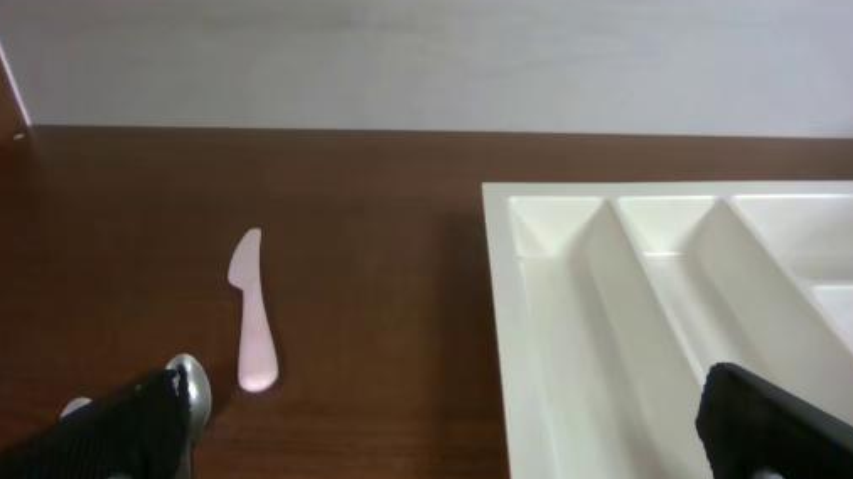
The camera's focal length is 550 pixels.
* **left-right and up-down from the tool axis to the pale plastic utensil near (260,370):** Left: 0.105 m and down: 0.147 m
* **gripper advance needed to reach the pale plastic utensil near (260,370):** 0.164 m
